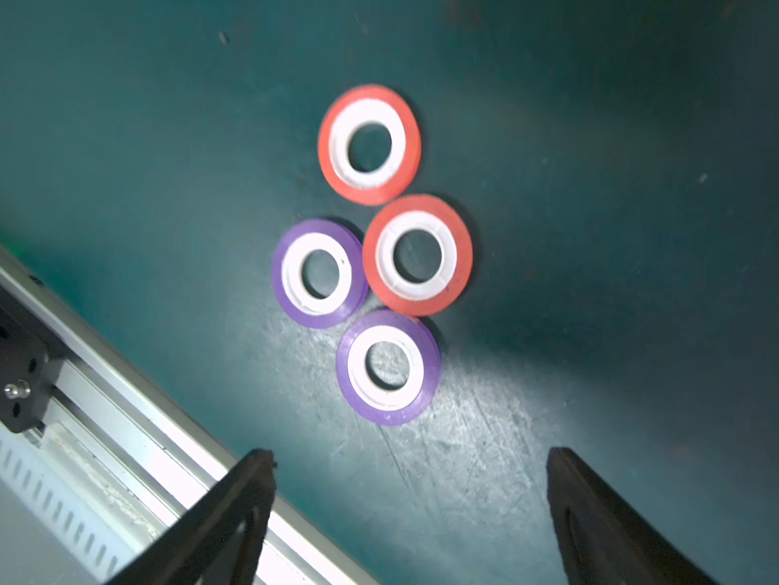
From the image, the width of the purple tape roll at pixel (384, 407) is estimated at 54 millimetres.
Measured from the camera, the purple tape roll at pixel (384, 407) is 167 millimetres away.
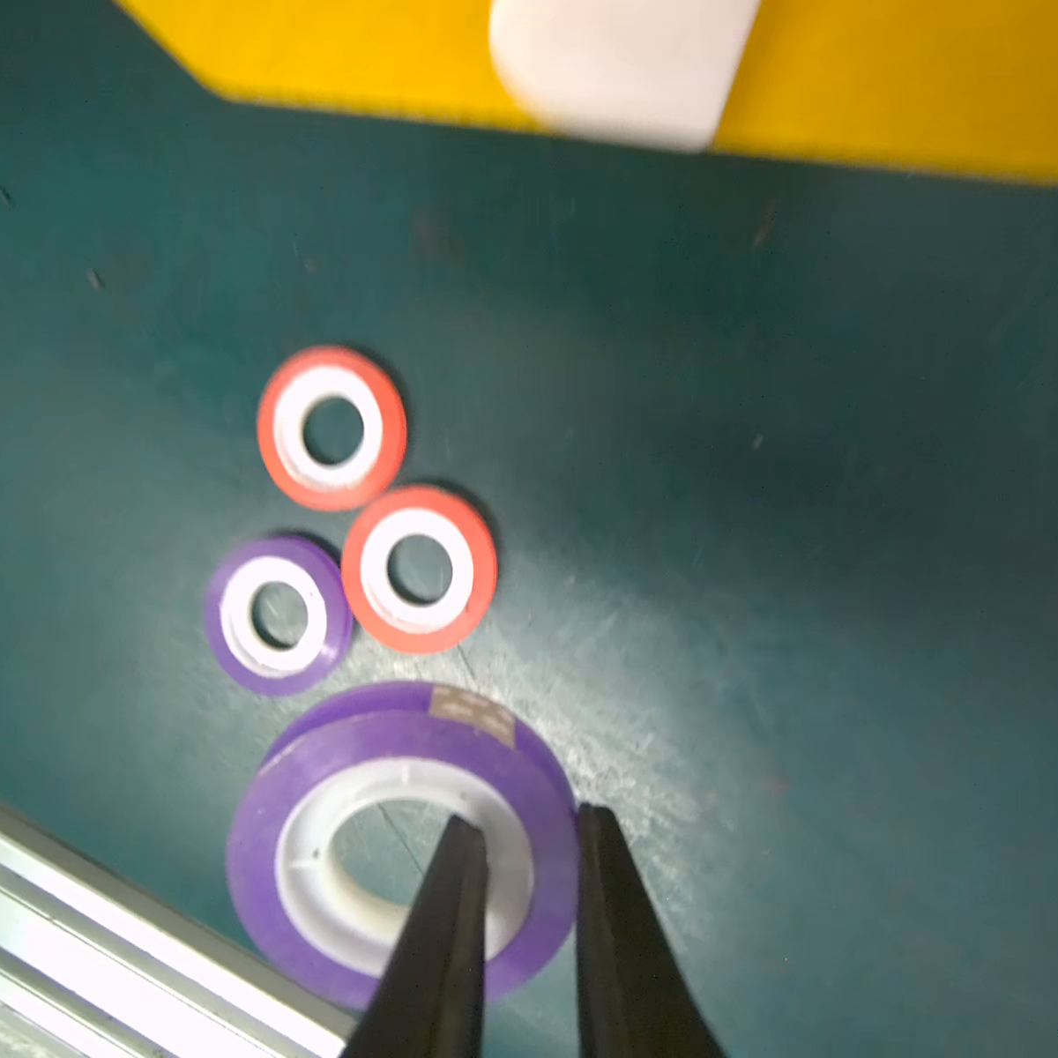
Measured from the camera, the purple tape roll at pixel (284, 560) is 216 millimetres away.
